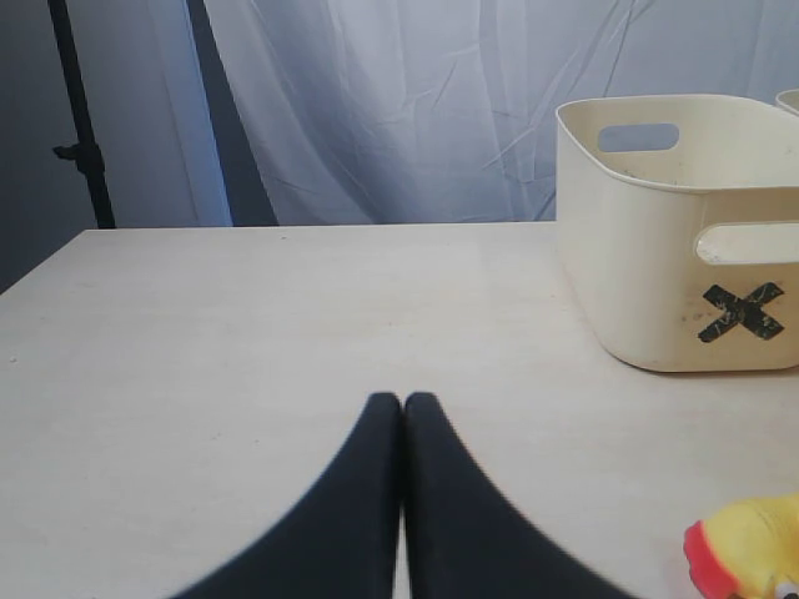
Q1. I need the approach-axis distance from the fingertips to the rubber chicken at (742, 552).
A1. 4.6 in.

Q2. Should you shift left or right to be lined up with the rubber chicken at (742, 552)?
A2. Right.

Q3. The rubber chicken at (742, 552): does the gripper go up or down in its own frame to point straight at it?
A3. Down.

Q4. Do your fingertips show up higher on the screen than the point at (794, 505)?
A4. Yes.

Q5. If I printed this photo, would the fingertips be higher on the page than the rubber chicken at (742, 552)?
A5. Yes.

